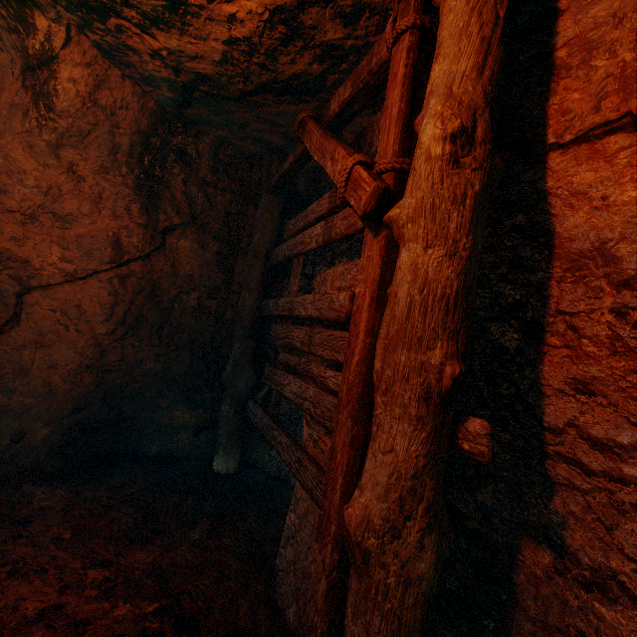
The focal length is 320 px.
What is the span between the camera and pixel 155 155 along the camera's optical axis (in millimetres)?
4188

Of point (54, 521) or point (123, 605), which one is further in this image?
point (54, 521)

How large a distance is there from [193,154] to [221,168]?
392mm

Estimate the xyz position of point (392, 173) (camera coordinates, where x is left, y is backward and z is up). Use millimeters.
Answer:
(-408, -1752, 797)

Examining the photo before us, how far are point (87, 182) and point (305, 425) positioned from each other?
374 cm

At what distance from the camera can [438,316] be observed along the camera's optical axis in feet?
4.22

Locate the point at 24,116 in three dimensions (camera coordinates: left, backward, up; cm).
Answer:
(305, -331, 209)

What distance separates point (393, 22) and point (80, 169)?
3648 millimetres

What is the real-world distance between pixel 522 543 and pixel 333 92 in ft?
13.0

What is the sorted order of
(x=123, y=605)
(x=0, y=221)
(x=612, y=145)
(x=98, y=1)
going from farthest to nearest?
(x=0, y=221) → (x=98, y=1) → (x=123, y=605) → (x=612, y=145)

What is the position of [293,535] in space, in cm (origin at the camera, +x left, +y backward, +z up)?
(19, -243, -166)

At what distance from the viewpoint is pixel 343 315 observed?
2.35 metres

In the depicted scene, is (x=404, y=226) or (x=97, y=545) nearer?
(x=404, y=226)

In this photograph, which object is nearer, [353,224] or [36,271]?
[353,224]

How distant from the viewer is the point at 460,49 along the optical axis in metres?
1.39

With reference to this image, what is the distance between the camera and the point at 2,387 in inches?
135

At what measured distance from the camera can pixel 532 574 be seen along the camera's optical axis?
1.56 m

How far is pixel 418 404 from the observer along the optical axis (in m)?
1.30

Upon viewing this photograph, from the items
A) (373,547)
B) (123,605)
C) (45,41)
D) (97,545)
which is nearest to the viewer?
(373,547)

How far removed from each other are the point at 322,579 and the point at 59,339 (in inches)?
148

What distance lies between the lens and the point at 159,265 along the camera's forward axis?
167 inches

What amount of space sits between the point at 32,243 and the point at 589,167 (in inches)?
193

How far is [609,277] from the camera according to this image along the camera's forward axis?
1367mm
